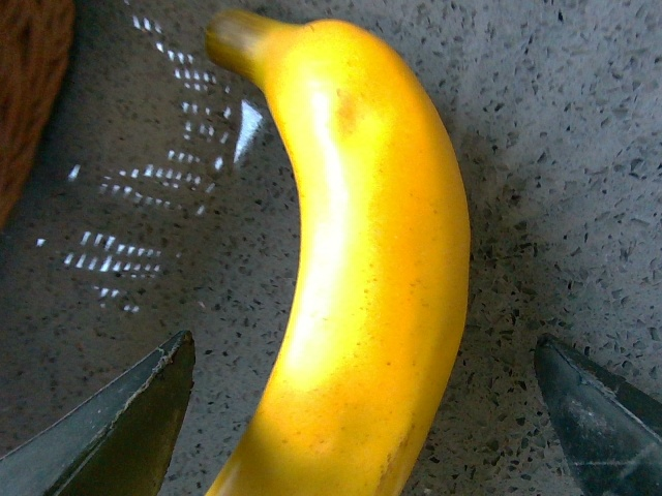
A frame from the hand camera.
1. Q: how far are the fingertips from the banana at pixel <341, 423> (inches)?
0.9 in.
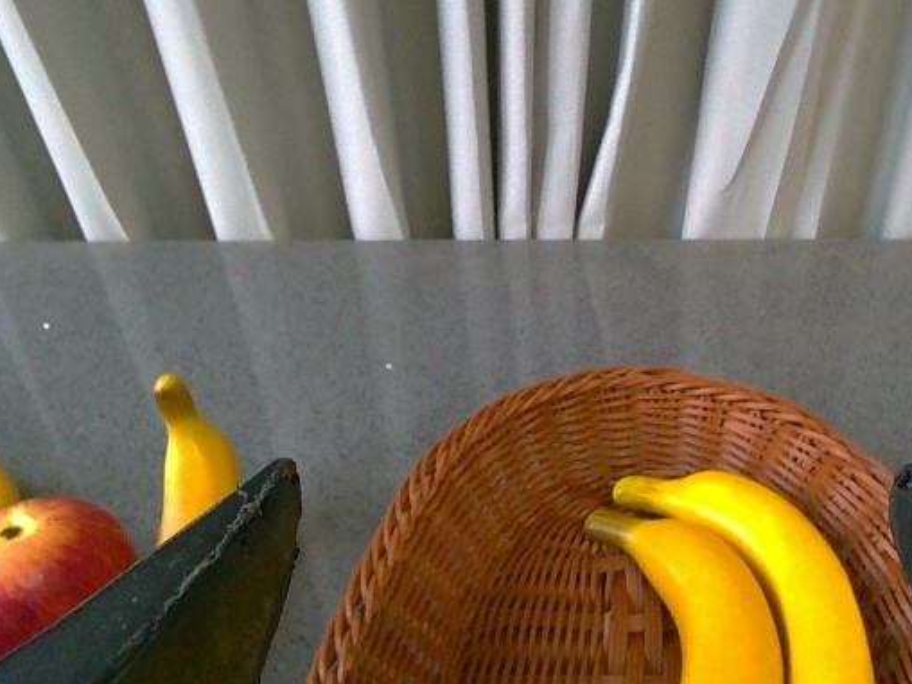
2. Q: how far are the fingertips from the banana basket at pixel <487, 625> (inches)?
10.2 in.
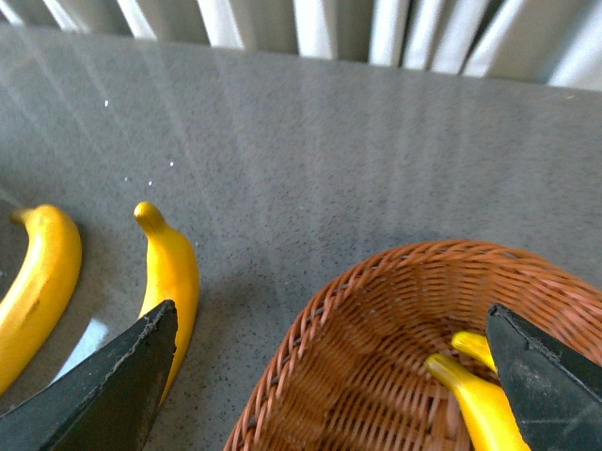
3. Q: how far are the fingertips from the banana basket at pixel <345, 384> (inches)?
7.3 in.
